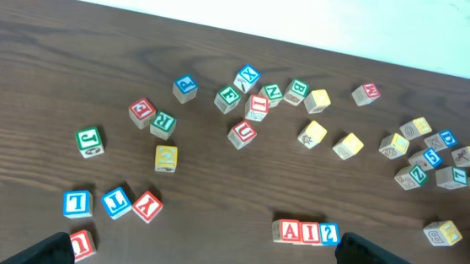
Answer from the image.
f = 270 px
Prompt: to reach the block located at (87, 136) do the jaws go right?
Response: no

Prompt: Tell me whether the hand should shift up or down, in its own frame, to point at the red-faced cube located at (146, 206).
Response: The gripper should go down.

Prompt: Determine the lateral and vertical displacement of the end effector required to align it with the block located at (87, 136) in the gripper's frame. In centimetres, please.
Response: Shift 16.1 cm left and 7.6 cm down.

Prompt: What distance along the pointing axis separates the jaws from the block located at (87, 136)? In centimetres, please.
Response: 28.1 cm ahead.

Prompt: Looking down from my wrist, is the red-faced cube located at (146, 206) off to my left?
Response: yes

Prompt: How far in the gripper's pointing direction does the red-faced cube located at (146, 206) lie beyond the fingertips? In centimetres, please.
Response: 22.2 cm from the fingertips.

